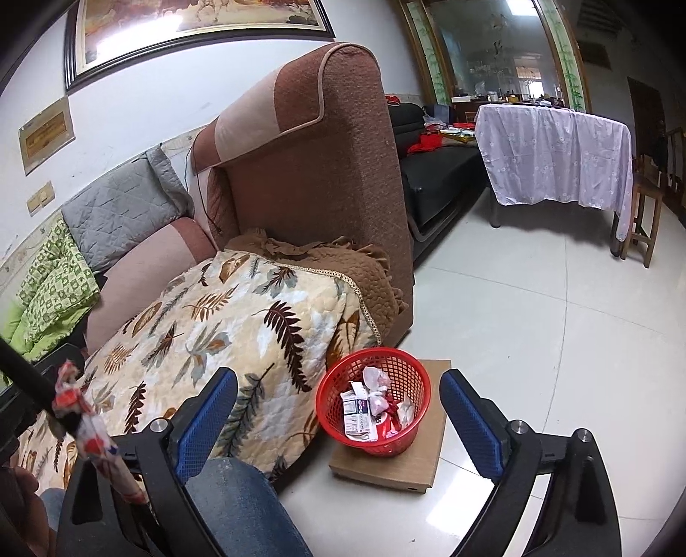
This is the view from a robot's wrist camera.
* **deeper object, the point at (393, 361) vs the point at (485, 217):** The point at (485, 217)
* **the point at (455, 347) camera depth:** 83cm
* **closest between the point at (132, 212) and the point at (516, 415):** The point at (516, 415)
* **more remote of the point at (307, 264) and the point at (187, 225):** The point at (187, 225)
